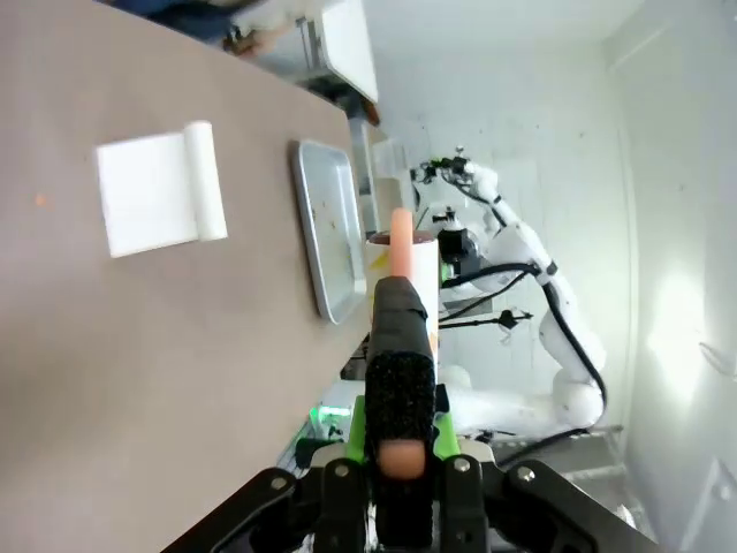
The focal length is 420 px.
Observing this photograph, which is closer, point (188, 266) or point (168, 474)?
point (168, 474)

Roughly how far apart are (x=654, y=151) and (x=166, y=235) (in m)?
3.574

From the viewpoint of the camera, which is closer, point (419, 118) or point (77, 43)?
point (77, 43)

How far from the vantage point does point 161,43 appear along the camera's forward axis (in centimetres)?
38.8

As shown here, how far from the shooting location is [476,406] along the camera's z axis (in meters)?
0.947

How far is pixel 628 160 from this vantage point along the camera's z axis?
3269 mm

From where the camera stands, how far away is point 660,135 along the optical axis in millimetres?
2528

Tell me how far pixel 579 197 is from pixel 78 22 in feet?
12.999

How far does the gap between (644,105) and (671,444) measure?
2.805 meters

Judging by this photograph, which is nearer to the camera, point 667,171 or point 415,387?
point 415,387

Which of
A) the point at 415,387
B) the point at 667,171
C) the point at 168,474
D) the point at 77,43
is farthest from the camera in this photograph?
the point at 667,171

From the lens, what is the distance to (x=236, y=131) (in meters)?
0.554

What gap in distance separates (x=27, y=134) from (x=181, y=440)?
13.01 inches

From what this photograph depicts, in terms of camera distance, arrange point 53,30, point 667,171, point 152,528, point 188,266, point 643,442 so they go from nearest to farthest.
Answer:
point 53,30 < point 152,528 < point 188,266 < point 667,171 < point 643,442

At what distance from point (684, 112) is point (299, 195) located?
284.5 cm

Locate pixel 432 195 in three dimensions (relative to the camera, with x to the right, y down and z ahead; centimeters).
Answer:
(55.5, -76.0, 354.8)

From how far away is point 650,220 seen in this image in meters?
3.023

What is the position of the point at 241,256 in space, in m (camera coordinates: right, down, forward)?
(-0.172, -0.036, 0.547)

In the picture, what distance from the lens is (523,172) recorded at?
3.589m

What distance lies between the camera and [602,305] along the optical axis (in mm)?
3627

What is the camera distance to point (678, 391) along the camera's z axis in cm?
257.7

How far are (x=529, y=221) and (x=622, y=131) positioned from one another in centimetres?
129.9

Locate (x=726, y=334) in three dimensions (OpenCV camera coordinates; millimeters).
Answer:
(2267, 329, 1928)
